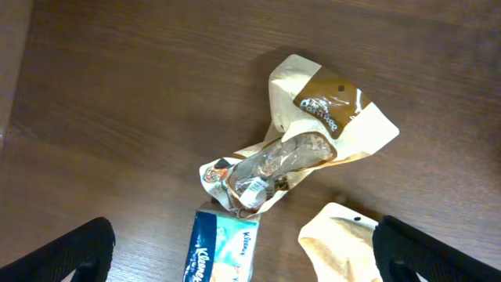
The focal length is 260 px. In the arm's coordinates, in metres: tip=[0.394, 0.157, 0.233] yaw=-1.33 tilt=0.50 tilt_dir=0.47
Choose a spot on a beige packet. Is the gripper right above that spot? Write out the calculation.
Beige packet: at (331, 128)
Going straight down, the gripper lands at: (271, 177)
Gap right in the image ≈ 0.068 m
Gap up in the image ≈ 0.056 m
Image right, in the arm's axes = (cos(yaw), sin(yaw)) = (cos(-1.33), sin(-1.33)) = (0.238, -0.971)
Image up, in the arm's axes = (-sin(yaw), cos(yaw)) = (0.971, 0.238)
Move = gap right · image right + gap up · image up = 0.068 · (0.238, -0.971) + 0.056 · (0.971, 0.238) = (0.071, -0.053) m
Target = tip + move = (0.394, 0.157) + (0.071, -0.053) = (0.465, 0.104) m
Length of the move = √(0.071² + (-0.053)²) = 0.089 m
Lined up (within 0.02 m)? 0.089 ≥ 0.02, so no
